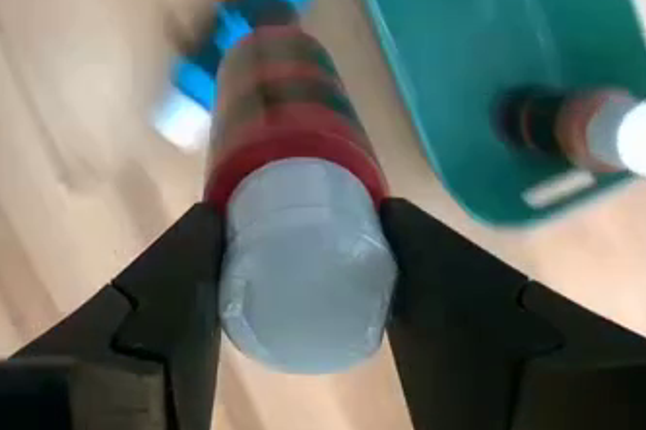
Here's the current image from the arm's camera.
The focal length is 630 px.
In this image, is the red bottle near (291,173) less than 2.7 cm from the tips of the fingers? yes
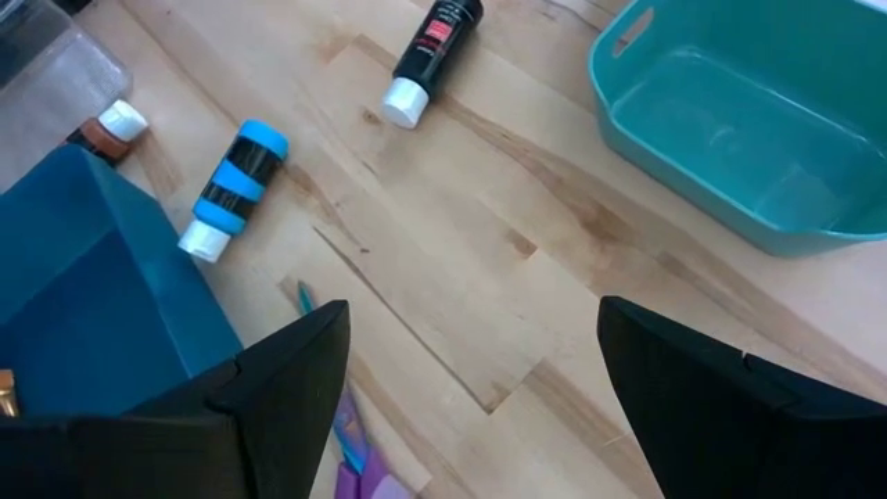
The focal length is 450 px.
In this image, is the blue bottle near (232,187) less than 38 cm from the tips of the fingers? yes
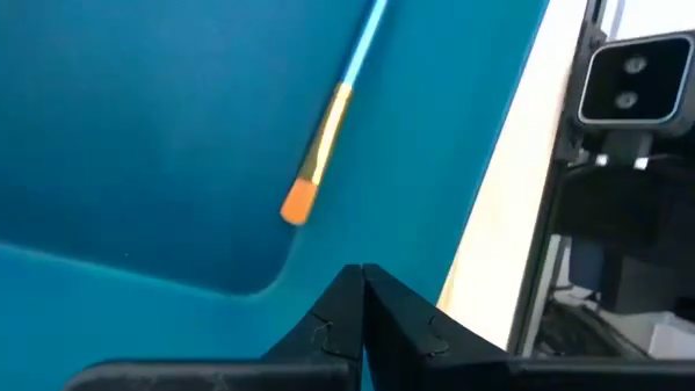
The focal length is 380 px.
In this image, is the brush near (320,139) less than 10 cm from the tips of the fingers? yes
